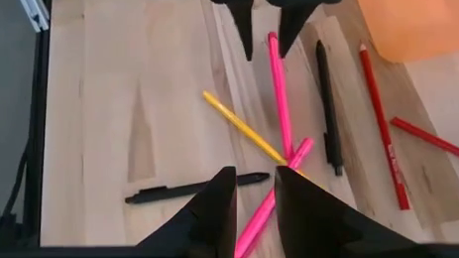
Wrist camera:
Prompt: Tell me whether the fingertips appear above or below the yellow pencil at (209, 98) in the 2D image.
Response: Below

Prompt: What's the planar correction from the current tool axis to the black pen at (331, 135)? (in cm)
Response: Right by 8.8 centimetres / down by 6.3 centimetres

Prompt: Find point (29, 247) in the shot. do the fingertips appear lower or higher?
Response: Higher

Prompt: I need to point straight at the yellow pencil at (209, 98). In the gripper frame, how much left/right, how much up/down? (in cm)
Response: Left by 3.1 centimetres / down by 4.2 centimetres

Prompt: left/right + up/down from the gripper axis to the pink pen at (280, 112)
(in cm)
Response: Right by 4.1 centimetres / down by 4.8 centimetres

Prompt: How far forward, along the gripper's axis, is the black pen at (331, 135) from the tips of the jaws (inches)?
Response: 7.4 inches

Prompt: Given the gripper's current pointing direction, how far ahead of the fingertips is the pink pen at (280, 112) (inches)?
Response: 8.4 inches

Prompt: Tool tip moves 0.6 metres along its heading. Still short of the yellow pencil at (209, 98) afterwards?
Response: No

